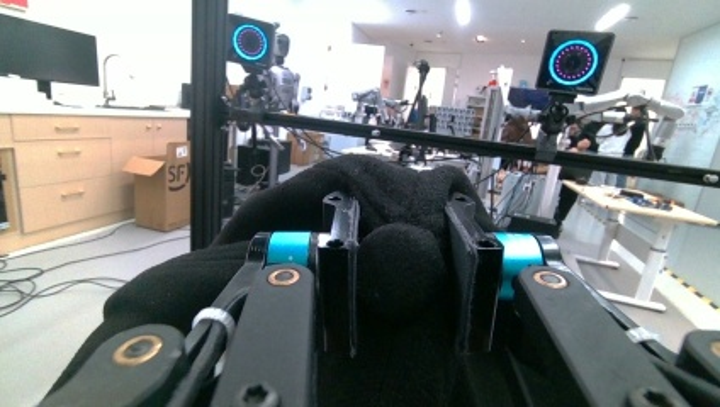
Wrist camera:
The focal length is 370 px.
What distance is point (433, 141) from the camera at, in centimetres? In camera coordinates, point (433, 141) has a depth of 100.1 centimetres.
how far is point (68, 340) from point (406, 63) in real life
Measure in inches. Point (406, 63) and point (68, 340) are 206.3 inches apart.
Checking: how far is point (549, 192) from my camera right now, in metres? The distance from the camera to point (549, 192) is 2.768 metres.
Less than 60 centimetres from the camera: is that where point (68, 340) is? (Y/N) N
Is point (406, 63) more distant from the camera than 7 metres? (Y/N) N
